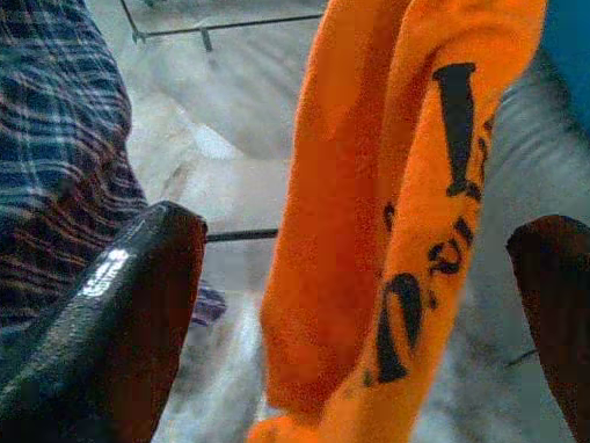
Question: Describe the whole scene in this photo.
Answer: A piece of bright orange fabric with black printing hangs in the middle of the view, between two dark gripper fingers. Dark plaid cloth is on the left and something blue shows at the upper right. Behind them is a pale, greyish surface with thin dark bars or lines.

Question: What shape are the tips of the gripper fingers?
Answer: The tips are rounded.

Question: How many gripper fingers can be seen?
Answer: Two gripper fingers can be seen.

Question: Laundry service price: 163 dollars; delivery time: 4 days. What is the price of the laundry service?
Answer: The laundry service costs 163 dollars.

Question: I want to know how far the spot at pixel (381, 346) is from the orange shirt at pixel (410, 169).
Answer: About 35 mm, straight-line.

Question: Which object, the spot at pixel (570, 130) or the spot at pixel (381, 346), has more distance to the camera?
Answer: The farther one is the spot at pixel (570, 130).

Question: how far away is the orange shirt at pixel (410, 169) from the camera in this shot
Answer: 92 mm or so.

